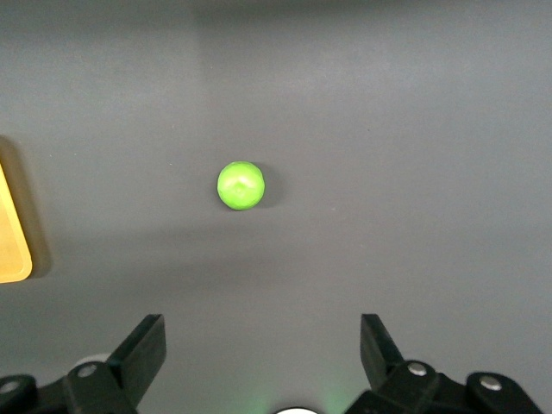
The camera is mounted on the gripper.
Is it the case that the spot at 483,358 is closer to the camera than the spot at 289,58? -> No.
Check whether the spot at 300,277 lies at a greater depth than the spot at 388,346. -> Yes.
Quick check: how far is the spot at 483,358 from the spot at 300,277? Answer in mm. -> 415mm.
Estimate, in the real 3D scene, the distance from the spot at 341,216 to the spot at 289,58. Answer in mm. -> 279mm.
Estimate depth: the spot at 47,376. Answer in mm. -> 682mm.
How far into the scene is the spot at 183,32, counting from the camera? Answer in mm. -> 519mm.
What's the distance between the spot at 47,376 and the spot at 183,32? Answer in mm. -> 722mm.
